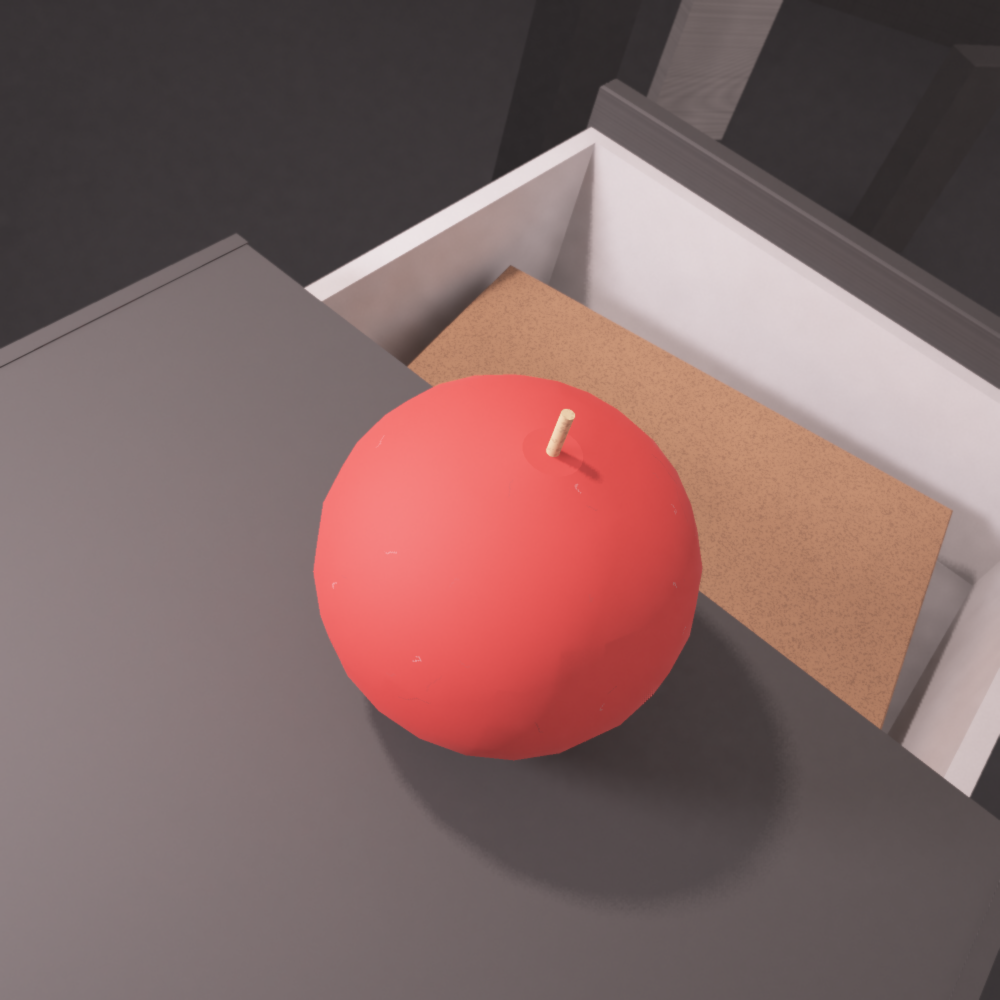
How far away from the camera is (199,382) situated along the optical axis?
0.881 feet

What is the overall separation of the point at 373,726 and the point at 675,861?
2.83 inches

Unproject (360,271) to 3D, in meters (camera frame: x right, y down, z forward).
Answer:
(-0.049, -0.080, 0.349)

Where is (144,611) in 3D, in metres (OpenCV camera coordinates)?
(-0.080, 0.025, 0.225)

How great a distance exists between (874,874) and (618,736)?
64 mm

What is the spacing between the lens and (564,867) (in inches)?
8.28

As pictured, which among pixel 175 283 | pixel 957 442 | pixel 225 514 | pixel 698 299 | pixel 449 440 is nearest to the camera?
pixel 449 440

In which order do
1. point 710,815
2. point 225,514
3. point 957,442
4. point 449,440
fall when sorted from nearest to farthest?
point 449,440 < point 710,815 < point 225,514 < point 957,442

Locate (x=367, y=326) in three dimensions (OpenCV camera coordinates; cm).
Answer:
(-4.9, -6.5, 37.3)

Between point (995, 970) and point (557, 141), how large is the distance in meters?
1.375

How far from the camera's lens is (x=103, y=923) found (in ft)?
0.607

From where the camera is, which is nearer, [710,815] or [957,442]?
[710,815]

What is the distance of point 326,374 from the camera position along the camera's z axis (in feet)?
0.920

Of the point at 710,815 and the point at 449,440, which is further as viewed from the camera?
the point at 710,815

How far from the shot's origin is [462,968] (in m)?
0.194

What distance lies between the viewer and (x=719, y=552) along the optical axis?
13.99 inches

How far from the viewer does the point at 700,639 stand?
0.832 feet

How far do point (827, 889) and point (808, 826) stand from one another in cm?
1.4

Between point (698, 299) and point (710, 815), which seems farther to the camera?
point (698, 299)

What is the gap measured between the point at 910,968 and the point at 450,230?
0.281m

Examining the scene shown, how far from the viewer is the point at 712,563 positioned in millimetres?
352

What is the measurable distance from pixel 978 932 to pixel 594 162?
334 mm

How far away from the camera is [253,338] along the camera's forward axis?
0.283 metres
